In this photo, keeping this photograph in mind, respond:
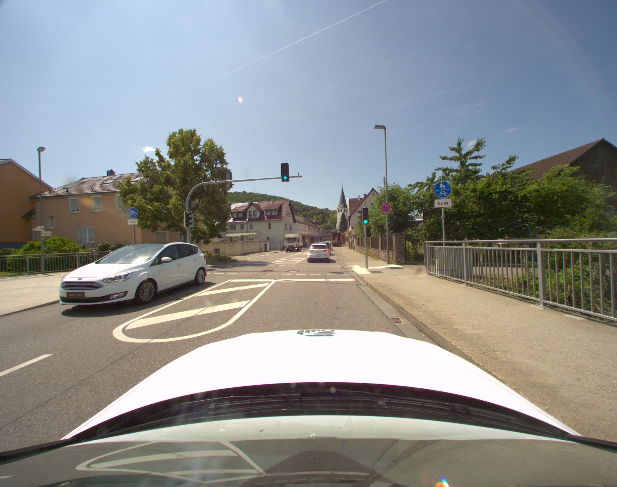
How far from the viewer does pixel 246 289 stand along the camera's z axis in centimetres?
756

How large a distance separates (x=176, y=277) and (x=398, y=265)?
10334 mm

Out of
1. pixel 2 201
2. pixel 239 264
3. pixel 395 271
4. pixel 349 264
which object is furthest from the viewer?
pixel 2 201

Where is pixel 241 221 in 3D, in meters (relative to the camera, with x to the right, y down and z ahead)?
(-16.28, -4.64, 52.98)

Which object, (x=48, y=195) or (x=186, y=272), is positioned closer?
(x=186, y=272)

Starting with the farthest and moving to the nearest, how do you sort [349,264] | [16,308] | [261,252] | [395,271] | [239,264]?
[261,252], [239,264], [349,264], [395,271], [16,308]

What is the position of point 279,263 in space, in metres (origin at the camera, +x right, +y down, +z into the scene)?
(-2.38, 1.52, 16.51)

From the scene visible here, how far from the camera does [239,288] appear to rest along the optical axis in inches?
304

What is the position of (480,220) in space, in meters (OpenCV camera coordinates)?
(8.44, -1.10, 11.65)

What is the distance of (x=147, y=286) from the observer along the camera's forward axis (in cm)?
602

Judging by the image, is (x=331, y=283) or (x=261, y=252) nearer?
(x=331, y=283)

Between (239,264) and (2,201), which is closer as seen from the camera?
(239,264)

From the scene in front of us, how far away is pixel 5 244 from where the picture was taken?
844 inches

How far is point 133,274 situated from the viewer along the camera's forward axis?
5941 mm

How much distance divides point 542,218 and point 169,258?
686 inches

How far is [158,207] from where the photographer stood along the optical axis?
1553 cm

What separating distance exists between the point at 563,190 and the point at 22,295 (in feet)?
67.4

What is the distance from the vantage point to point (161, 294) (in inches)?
256

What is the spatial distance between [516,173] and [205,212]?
21.9 metres

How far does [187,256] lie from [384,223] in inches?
546

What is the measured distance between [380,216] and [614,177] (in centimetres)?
2326

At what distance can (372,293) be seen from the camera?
6.94 metres

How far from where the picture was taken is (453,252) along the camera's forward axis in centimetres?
727
